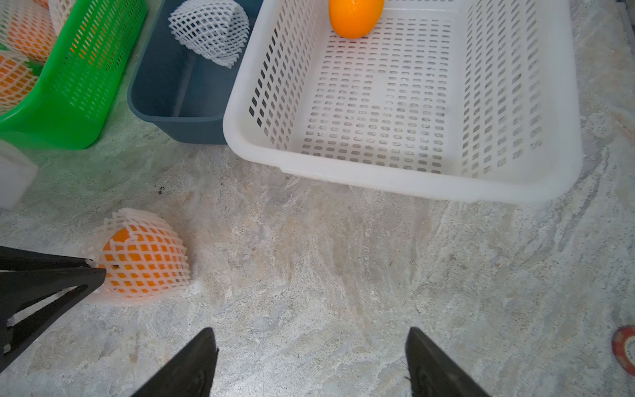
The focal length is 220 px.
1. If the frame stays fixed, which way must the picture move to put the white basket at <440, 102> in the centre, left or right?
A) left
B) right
A
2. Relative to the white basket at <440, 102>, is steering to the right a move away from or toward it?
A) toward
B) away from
A
